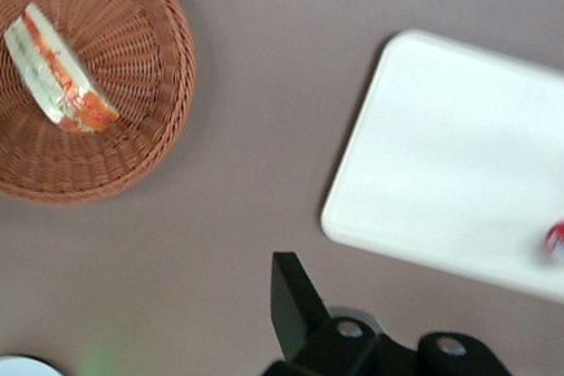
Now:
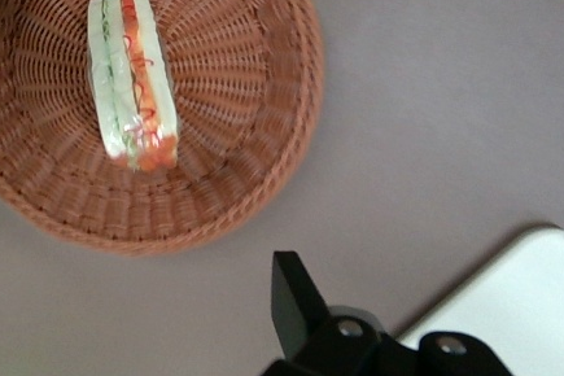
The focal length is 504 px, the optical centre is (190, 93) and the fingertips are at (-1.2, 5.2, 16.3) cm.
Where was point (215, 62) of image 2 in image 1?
[111, 34]
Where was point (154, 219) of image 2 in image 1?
[123, 160]
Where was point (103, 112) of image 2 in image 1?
[40, 99]
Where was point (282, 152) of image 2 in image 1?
[180, 71]
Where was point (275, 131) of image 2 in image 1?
[172, 60]
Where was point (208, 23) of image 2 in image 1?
[92, 10]
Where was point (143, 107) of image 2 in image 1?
[64, 83]
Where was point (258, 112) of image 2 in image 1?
[158, 53]
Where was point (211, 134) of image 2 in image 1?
[134, 84]
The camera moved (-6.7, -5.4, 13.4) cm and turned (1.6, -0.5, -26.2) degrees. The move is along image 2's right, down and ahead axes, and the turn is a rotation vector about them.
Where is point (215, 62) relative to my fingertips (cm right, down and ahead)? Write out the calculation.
Same point in image 1: (111, 34)
Lens distortion: small
With the camera's turn undone = (111, 34) rotated by (-1.6, 0.5, 26.2) degrees = (146, 20)
Disparity in x = 146 - 215 = -69 px
Pixels from centre = 146 - 190 = -44 px
Depth = (focal length · move right - pixels from centre · move ahead) / disparity = (504 · (-6.7) - (-44) · 13.4) / (-69) = (-3376.8 - (-589.6)) / (-69) = -2787.2 / (-69) = 40.4 cm
Right of the camera = (x - centre x) · depth / focal length = (215 - 190) · 40.4 / 504 = 2.0 cm
Down from the camera = (y - centre y) · depth / focal length = (62 - 93) · 40.4 / 504 = -2.5 cm
Offset = (right, down, depth) - fingertips = (2.0, -2.5, 40.4) - (-1.2, 5.2, 16.3) = (3.2, -7.7, 24.1) cm
Between the fingers? no
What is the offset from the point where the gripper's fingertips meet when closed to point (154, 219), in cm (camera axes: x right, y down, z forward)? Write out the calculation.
Same point in image 1: (123, 160)
Lens distortion: small
With the camera's turn undone = (123, 160) rotated by (-1.6, 0.5, 26.2) degrees = (101, 138)
Disparity in y = 138 - 219 = -81 px
Pixels from centre = 138 - 93 = 45 px
Depth = (focal length · move down - pixels from centre · move ahead) / disparity = (504 · (-5.4) - 45 · 13.4) / (-81) = (-2721.6 - 603) / (-81) = -3324.6 / (-81) = 41.0 cm
Right of the camera = (x - centre x) · depth / focal length = (154 - 190) · 41.0 / 504 = -2.9 cm
Down from the camera = (y - centre y) · depth / focal length = (219 - 93) · 41.0 / 504 = 10.2 cm
Offset = (right, down, depth) - fingertips = (-2.9, 10.2, 41.0) - (-1.2, 5.2, 16.3) = (-1.7, 5.0, 24.7) cm
Between the fingers? no
